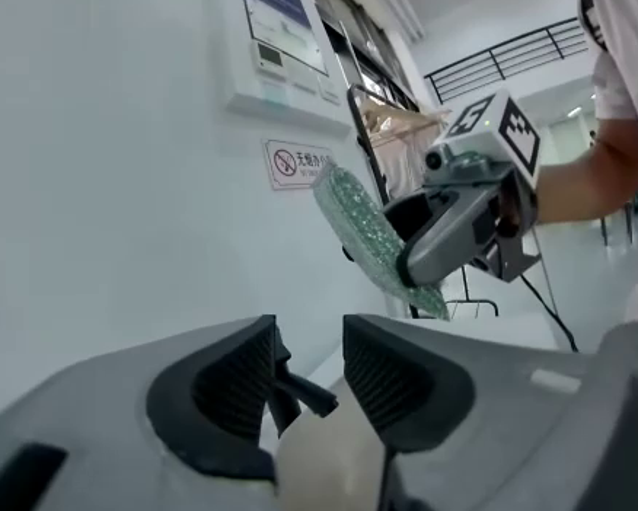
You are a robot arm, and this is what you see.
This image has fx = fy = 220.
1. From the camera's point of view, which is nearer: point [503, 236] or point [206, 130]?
Point [503, 236]
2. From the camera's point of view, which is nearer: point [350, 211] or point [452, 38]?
Point [350, 211]
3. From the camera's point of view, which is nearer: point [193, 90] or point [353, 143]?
Point [193, 90]
